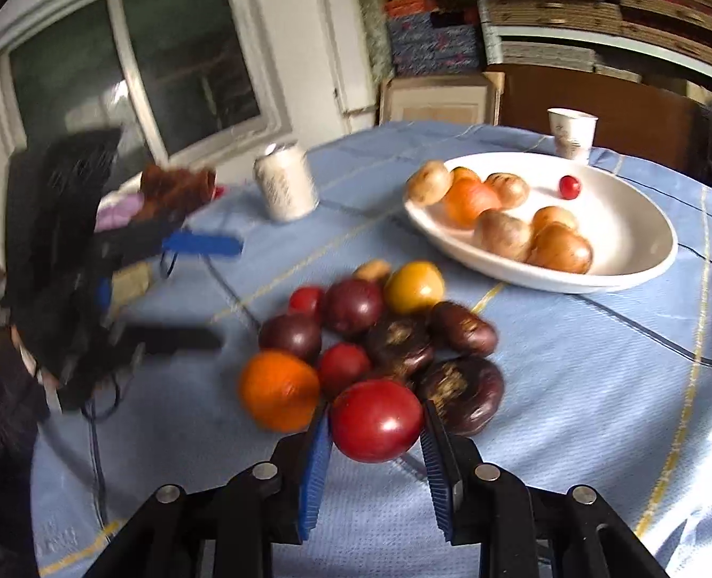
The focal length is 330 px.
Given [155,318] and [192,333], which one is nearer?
[192,333]

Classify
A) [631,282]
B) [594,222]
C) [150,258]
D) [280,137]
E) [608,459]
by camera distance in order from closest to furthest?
[608,459]
[631,282]
[150,258]
[594,222]
[280,137]

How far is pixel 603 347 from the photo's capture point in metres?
0.16

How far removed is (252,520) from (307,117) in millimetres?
1633

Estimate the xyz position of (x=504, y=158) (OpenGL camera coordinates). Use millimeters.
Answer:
(172, 161, -343)

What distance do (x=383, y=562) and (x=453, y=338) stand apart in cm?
11.4

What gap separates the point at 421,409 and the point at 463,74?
1.52 m

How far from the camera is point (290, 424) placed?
0.15 metres

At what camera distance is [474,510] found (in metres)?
0.06

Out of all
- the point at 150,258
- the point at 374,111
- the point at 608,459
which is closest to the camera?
the point at 608,459

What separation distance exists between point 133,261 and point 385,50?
181.5 cm

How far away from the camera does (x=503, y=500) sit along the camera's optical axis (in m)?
0.06

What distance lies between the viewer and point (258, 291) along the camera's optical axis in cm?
28.5

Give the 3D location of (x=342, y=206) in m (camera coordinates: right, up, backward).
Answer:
(-0.017, 0.100, -0.388)

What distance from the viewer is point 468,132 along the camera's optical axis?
1.882 feet

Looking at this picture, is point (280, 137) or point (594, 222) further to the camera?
point (280, 137)

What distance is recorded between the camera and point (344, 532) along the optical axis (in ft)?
0.38

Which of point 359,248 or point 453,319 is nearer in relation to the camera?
point 453,319

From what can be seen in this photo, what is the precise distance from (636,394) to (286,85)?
160.5 centimetres

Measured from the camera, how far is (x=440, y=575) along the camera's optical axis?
9.1 cm

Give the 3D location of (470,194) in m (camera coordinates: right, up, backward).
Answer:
(0.092, 0.079, -0.251)

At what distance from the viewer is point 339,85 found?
1.42 meters

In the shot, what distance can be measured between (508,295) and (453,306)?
0.07m
